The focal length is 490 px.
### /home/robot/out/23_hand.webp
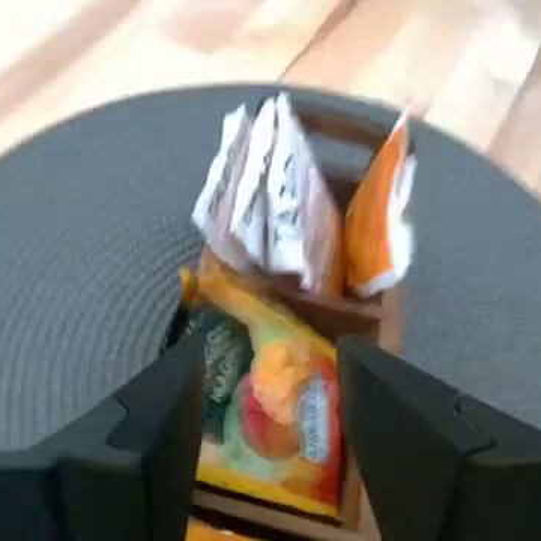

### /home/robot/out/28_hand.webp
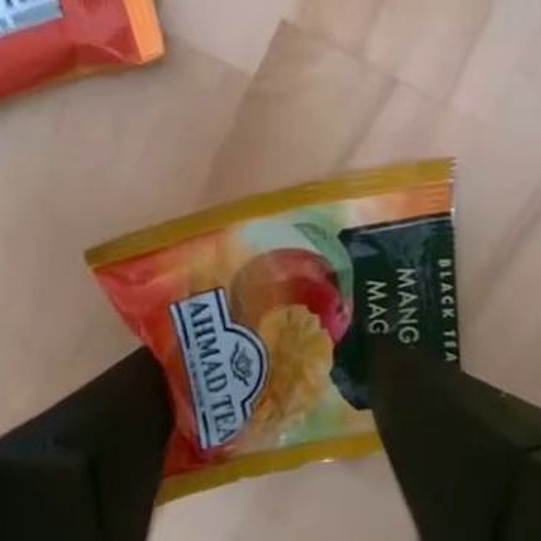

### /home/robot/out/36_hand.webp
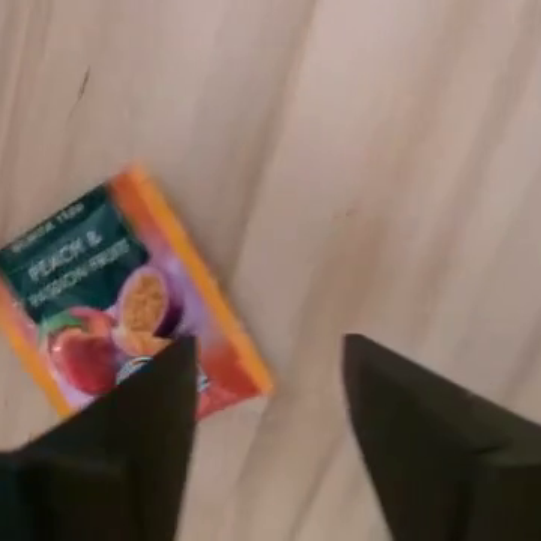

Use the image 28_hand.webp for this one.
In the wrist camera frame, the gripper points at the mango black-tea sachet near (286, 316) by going up.
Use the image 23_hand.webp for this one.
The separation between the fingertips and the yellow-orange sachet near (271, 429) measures six centimetres.
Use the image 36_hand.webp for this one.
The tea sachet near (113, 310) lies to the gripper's left.
